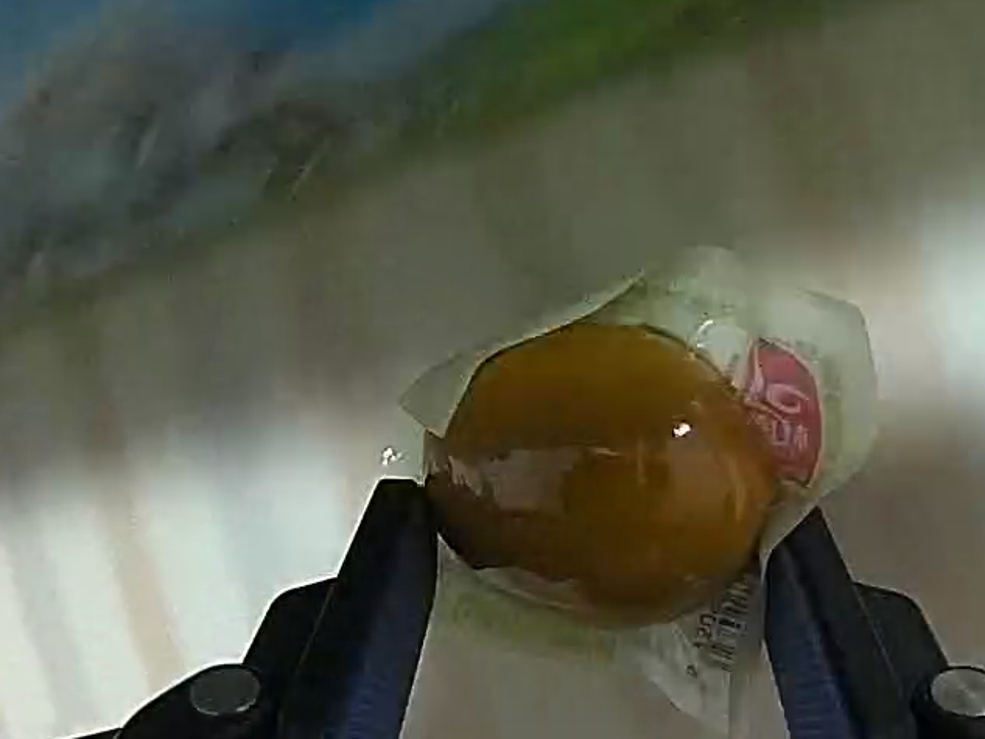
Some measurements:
The orange-yellow round content at (601,465) measures 36 millimeters across.
